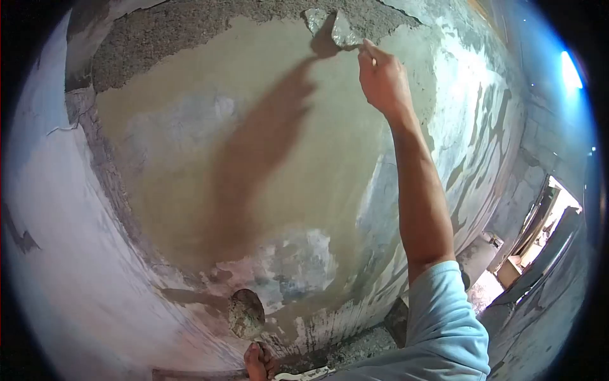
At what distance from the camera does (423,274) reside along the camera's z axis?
0.239m

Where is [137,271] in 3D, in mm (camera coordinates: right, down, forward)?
(-531, 234, 424)

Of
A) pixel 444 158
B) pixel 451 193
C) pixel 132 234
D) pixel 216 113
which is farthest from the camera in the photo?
pixel 451 193

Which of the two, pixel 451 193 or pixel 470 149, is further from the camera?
pixel 451 193

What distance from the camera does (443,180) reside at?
69.7 centimetres

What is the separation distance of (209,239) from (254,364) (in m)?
0.358

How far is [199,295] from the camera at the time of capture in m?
0.562

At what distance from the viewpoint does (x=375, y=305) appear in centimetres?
119.4

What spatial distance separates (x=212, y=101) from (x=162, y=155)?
145 millimetres

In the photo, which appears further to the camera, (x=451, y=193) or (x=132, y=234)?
(x=451, y=193)

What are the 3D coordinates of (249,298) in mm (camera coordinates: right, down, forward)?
(-154, 292, 503)

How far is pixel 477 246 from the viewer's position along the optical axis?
4.428 feet

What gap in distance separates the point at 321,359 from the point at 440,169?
70.75 inches

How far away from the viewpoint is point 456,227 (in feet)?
3.570

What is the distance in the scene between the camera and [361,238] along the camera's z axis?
677mm

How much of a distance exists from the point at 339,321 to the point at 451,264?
115.2cm

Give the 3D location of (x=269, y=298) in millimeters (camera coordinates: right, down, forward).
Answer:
(-132, 395, 692)

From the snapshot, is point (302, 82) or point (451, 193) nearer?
point (302, 82)

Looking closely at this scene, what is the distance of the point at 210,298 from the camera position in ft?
1.925

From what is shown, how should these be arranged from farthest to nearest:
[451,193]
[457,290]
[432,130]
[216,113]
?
1. [451,193]
2. [432,130]
3. [216,113]
4. [457,290]

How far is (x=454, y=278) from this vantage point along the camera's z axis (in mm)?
201

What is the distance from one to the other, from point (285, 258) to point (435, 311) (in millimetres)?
472

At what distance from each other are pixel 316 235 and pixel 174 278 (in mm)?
485
